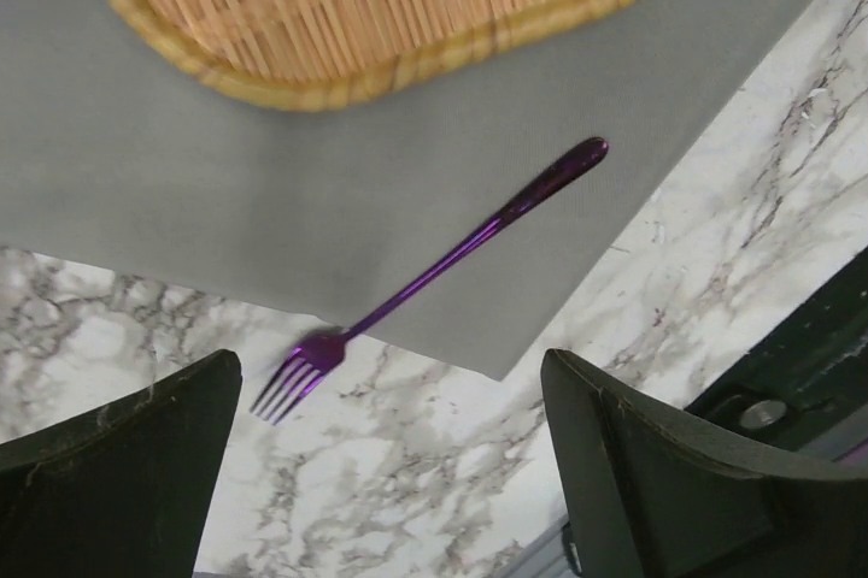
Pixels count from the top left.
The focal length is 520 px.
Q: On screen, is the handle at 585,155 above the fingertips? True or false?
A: True
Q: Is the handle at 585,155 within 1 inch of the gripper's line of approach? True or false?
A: False
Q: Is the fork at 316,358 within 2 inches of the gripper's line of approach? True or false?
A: False
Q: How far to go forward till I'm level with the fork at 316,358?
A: 7 centimeters
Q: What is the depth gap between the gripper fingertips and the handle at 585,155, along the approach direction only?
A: 10 centimeters
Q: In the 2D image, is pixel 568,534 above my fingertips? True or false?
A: False
